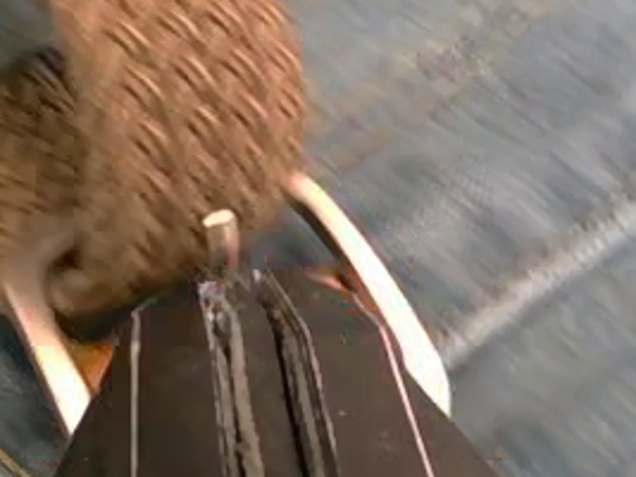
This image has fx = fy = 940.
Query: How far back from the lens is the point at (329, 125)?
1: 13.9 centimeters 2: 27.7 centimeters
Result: 1
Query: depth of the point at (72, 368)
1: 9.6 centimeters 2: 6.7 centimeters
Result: 1
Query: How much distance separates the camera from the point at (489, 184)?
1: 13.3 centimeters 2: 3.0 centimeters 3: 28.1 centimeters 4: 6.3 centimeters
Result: 1
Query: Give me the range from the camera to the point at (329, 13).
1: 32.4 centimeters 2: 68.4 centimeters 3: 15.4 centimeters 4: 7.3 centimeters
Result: 3
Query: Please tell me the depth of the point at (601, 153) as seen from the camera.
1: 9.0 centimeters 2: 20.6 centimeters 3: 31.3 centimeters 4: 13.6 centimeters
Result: 4
